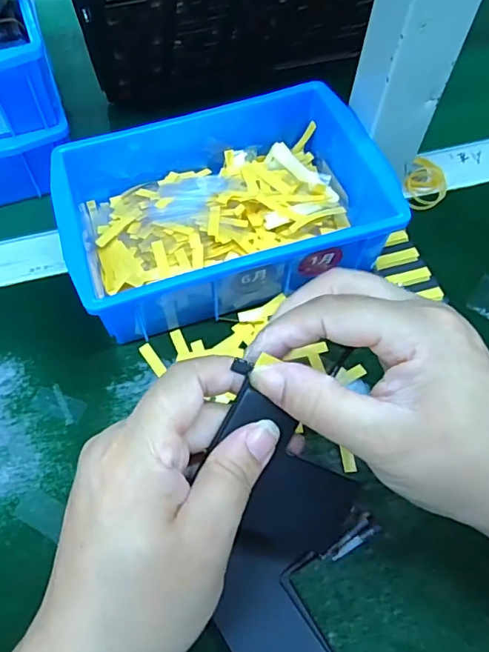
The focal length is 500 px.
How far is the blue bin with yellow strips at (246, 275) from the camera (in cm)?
34.2
